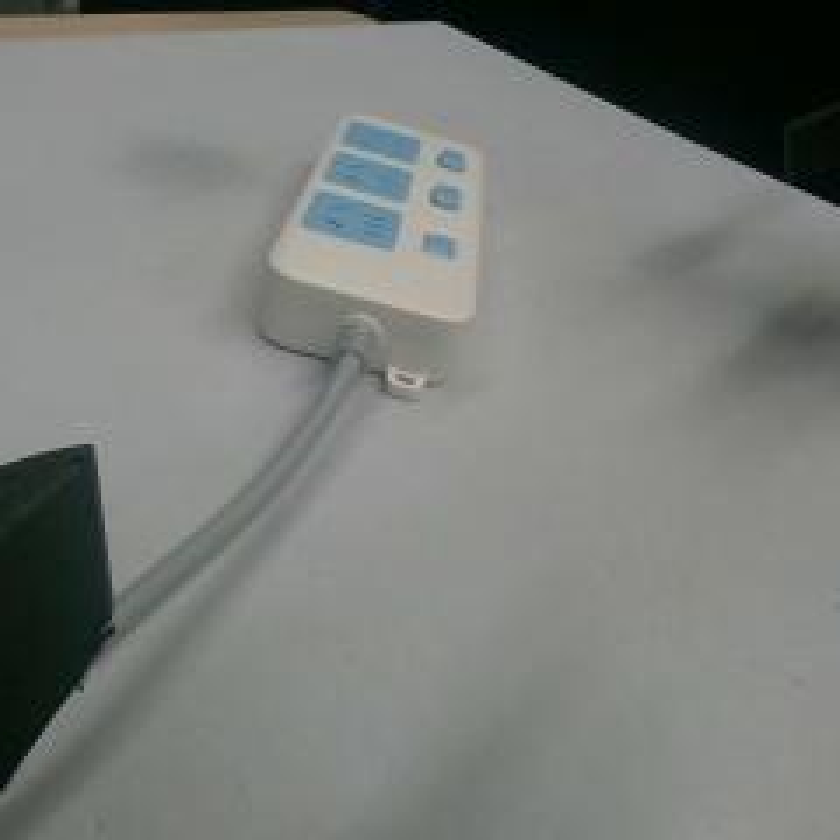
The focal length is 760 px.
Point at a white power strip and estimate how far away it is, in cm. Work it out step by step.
Pixel: (376, 243)
Opposite edges: (294, 210), (474, 288)
Size in the image = √((474 - 294)² + (288 - 210)²) = 196 px
Physical size ≈ 7.1 cm
Distance from the camera = focal length · physical size / size in the image = 760 · 7.1 / 196 = 27.5 cm
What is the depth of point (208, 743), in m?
0.15
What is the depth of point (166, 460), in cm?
20.8
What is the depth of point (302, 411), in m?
0.24
